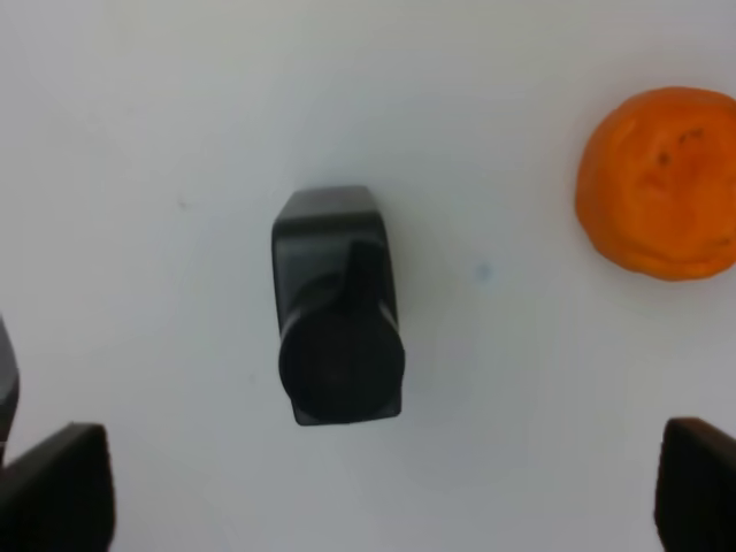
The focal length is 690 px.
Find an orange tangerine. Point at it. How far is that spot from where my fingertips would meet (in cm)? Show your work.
Where the fingertips would meet: pixel (395, 459), depth: about 12.0 cm
Orange tangerine: pixel (658, 183), depth: about 24.9 cm
Ahead = object depth - fingertip depth = 24.9 - 12.0 = 12.9 cm
Right of the fingertips: about 9.9 cm
Down from the fingertips: about -6.6 cm
Total distance = sqrt(ahead^2 + right^2 + down^2) = sqrt(12.9^2 + 9.9^2 + (-6.6)^2) = 17.5 cm
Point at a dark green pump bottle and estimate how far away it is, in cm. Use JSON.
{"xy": [339, 312], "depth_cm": 17.4}
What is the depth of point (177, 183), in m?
0.289
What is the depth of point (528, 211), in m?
0.300
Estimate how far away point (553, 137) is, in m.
0.293
